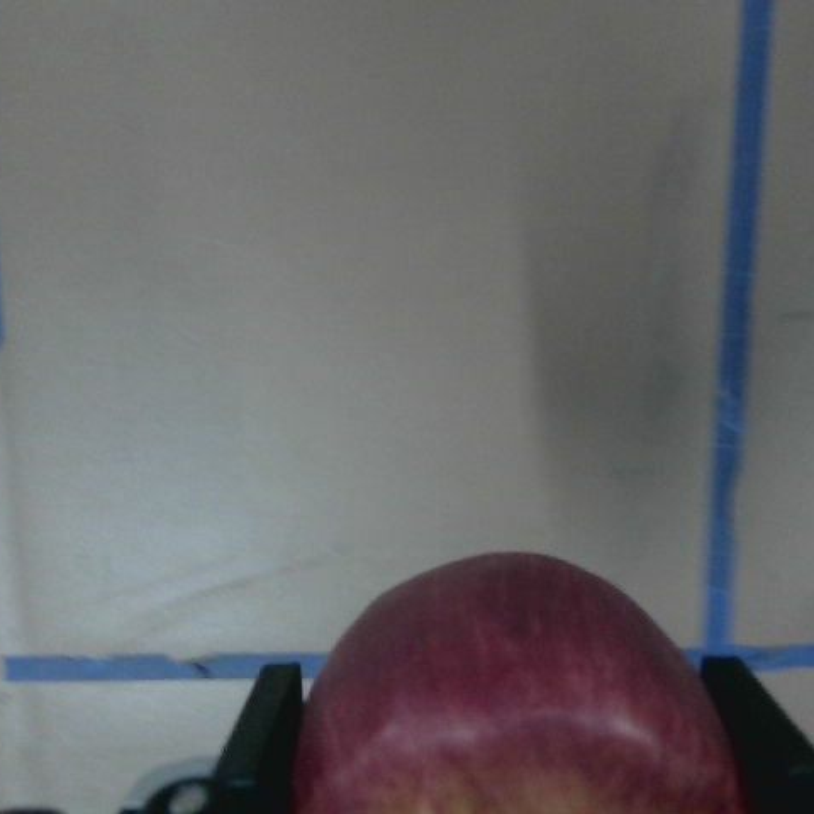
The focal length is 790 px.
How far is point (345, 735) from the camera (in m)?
0.128
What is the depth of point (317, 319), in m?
0.257
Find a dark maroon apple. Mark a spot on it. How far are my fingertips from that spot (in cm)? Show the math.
Where the fingertips would meet: at (497, 691), depth ≈ 16.0 cm
Dark maroon apple: at (506, 685), depth ≈ 12.5 cm
Forward = object depth - fingertip depth = 12.5 - 16.0 = -3.5 cm
Right of the fingertips ≈ -0.1 cm
Down from the fingertips ≈ -1.3 cm
Straight-line distance = √(forward² + right² + down²) = √((-3.5)² + (-0.1)² + (-1.3)²) = 3.7 cm
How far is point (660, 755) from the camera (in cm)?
12.4
